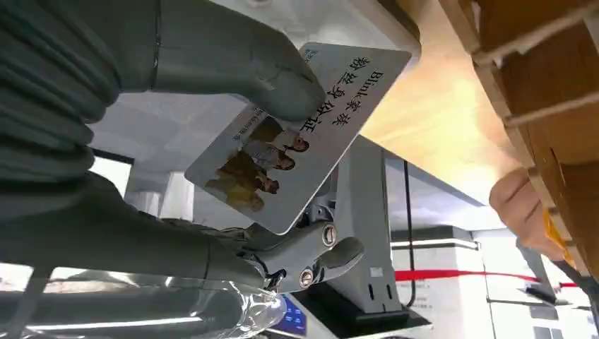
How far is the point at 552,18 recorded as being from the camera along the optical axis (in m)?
0.068

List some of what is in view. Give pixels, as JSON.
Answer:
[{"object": "card", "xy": [301, 135]}]

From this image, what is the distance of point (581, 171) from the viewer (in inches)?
5.84

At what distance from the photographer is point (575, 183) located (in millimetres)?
149

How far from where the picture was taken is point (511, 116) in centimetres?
9.2

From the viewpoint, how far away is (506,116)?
92 mm

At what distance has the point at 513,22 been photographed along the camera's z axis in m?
0.075

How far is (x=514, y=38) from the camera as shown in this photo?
2.89 inches
